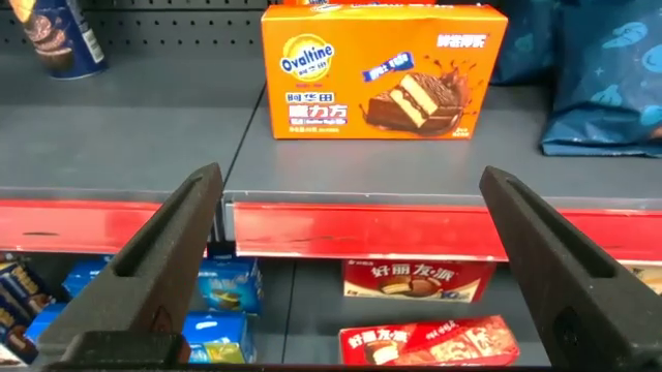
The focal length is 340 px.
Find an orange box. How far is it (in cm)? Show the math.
Pixel: (380, 67)
Edge pixels: (266, 70), (490, 72)
Size in the image = sqrt((490 - 266)**2 + (72 - 70)**2) = 224 px
Physical size ~ 17.9 cm
Depth = focal length * physical size / size in the image = 340 * 17.9 / 224 = 27.2 cm
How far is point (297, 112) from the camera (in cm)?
28.2
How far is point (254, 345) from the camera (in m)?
0.564
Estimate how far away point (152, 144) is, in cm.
29.9
